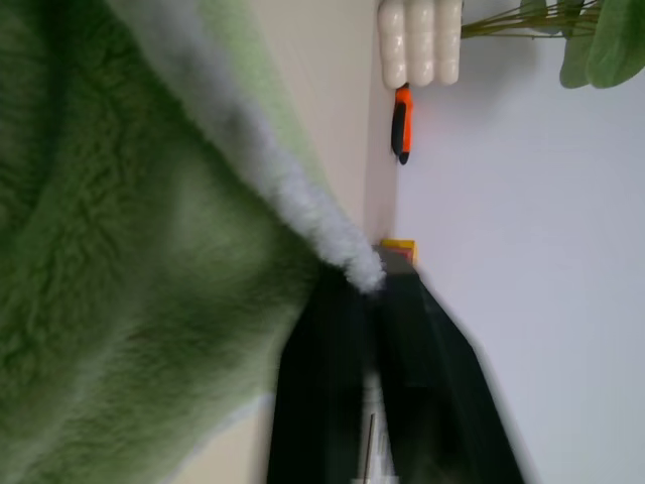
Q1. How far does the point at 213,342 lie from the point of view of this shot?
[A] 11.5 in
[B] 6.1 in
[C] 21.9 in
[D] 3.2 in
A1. [D] 3.2 in

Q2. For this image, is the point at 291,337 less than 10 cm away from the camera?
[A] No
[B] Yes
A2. [B] Yes

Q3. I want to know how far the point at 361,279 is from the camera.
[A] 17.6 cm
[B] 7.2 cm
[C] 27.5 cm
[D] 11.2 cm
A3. [B] 7.2 cm

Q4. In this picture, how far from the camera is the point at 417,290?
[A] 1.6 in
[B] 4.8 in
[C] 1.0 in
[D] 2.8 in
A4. [D] 2.8 in

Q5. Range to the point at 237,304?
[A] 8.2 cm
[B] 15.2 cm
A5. [A] 8.2 cm

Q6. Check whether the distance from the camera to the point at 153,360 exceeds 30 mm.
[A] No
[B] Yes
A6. [B] Yes

